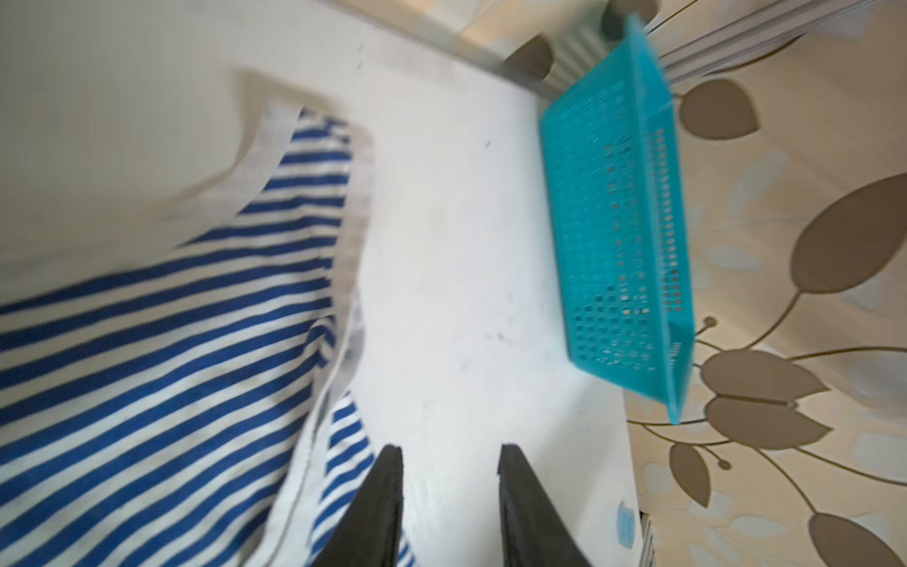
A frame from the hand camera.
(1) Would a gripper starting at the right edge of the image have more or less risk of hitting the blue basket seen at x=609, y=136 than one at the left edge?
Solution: more
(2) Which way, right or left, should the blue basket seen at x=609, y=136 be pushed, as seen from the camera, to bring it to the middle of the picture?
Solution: left
